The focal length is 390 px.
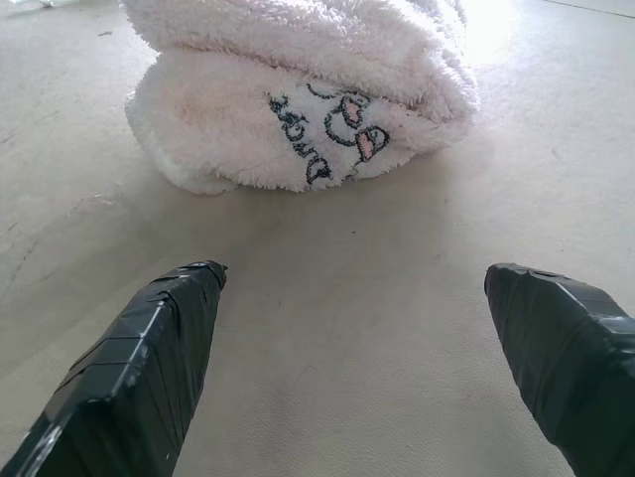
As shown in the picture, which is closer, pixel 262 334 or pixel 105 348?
pixel 105 348

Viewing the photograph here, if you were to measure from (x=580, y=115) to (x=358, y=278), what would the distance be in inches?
5.20

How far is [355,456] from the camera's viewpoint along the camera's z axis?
0.09m

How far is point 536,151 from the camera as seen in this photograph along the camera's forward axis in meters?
0.16

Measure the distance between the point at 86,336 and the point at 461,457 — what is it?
10.9 cm

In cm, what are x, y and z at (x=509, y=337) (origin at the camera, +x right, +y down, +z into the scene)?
(4.7, 2.3, 9.1)

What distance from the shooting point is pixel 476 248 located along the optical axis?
12.8 centimetres

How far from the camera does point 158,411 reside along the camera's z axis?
6.5 cm

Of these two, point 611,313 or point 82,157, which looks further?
point 82,157

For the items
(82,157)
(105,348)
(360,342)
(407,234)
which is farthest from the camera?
(82,157)

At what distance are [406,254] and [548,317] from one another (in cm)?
5.8

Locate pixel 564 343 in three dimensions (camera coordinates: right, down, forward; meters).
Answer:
(0.046, 0.019, 0.070)

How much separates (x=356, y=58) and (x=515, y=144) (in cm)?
7.7

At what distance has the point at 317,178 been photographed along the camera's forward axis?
152 millimetres

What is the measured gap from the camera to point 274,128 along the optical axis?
0.14 meters

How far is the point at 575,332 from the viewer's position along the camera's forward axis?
67 mm

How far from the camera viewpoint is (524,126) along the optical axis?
167mm

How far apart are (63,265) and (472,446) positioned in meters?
0.14

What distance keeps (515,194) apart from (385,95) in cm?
5.9

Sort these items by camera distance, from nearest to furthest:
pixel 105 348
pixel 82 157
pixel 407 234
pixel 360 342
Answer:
pixel 105 348, pixel 360 342, pixel 407 234, pixel 82 157

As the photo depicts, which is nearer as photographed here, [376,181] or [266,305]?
[266,305]

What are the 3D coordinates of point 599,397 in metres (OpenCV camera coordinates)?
(0.047, 0.025, 0.062)

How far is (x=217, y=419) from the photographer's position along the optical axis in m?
0.10
